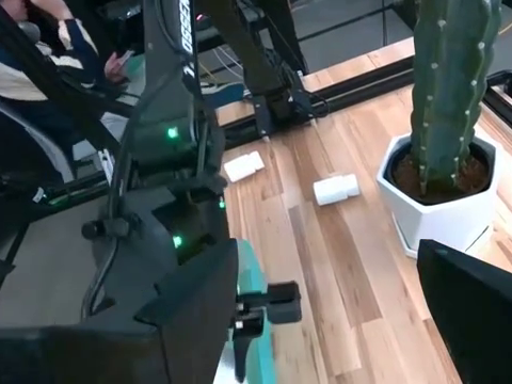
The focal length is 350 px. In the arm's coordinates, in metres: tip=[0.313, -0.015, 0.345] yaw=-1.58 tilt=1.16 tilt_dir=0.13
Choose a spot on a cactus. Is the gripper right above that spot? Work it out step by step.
Cactus: pixel (459, 22)
Where the gripper would land: below the image
Gap right in the image ≈ 0.103 m
Gap up in the image ≈ 0.214 m
Image right, in the arm's axes = (cos(yaw), sin(yaw)) = (cos(-1.58), sin(-1.58)) = (-0.009, -1.000)
Image up, in the arm's axes = (-sin(yaw), cos(yaw)) = (1.000, -0.009)
Move = gap right × image right + gap up × image up = 0.103 × (-0.009, -1.000) + 0.214 × (1.000, -0.009) = (0.213, -0.105) m
Target = tip + move = (0.313, -0.015) + (0.213, -0.105) = (0.526, -0.120) m
Distance to move = √(0.213² + (-0.105)²) = 0.237 m
Lined up (within 0.02 m)? 0.237 ≥ 0.02, so no
